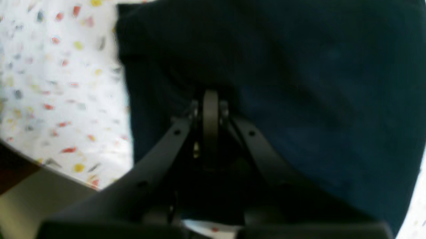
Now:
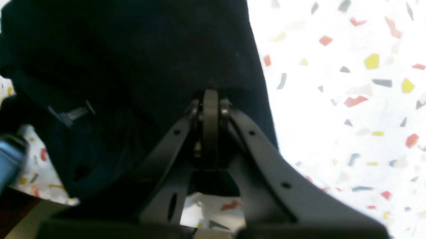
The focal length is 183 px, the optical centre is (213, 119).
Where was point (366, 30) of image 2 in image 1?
out of view
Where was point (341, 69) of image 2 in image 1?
out of view
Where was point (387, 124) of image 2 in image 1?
out of view
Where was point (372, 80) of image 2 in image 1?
out of view
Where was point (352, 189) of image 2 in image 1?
out of view
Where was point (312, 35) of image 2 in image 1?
out of view
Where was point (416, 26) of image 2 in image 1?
out of view
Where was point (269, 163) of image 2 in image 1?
on the gripper
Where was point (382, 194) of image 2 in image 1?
out of view
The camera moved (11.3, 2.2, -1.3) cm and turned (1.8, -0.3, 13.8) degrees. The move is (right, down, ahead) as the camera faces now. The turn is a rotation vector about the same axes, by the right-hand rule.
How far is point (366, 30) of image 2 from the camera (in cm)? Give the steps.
Same point in image 1: out of view, so can't triangulate
Depth: about 13.6 cm
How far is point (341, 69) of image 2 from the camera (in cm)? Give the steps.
Same point in image 1: out of view, so can't triangulate
Depth: about 14.7 cm
